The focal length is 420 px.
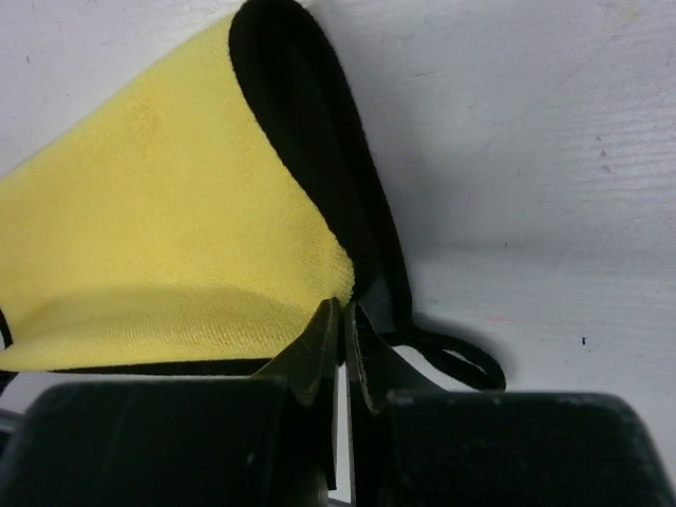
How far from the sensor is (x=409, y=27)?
0.136 metres

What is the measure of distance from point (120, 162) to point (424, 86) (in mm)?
145

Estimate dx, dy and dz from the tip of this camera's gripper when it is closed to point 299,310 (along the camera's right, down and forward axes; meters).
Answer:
(-0.017, 0.002, 0.016)

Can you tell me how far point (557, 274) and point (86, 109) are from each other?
22.9 centimetres

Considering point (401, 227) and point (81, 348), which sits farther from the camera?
point (81, 348)

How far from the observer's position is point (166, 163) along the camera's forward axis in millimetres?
185

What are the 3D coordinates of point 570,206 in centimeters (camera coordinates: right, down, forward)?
(7.9, -1.9, 14.5)

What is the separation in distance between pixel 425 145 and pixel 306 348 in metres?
0.092

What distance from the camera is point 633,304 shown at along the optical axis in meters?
0.154

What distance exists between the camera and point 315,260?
0.158m

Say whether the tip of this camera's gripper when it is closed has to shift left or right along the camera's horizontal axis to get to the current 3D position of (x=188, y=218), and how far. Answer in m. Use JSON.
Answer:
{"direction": "left", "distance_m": 0.072}

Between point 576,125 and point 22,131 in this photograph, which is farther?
point 22,131

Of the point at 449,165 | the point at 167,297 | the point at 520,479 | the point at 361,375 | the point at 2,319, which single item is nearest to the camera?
the point at 520,479

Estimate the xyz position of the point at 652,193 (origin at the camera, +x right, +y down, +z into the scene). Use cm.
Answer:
(10.0, -2.2, 13.4)

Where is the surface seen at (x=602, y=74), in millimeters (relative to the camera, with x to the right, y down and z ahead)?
(77, -56, 123)

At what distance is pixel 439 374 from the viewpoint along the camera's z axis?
20.3 centimetres

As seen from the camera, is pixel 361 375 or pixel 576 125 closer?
pixel 361 375

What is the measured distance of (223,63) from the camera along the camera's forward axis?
15.6 centimetres

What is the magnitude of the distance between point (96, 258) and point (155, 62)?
0.383 feet

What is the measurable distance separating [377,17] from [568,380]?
0.166 metres

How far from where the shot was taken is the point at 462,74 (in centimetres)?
13.7

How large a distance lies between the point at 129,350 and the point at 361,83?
165 mm

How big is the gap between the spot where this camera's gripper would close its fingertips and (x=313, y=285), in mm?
18

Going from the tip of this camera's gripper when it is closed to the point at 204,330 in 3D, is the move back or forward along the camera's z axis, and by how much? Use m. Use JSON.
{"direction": "forward", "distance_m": 0.034}

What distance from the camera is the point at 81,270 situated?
0.240 m

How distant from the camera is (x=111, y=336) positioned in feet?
0.700

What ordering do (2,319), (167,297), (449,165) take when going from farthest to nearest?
1. (2,319)
2. (167,297)
3. (449,165)
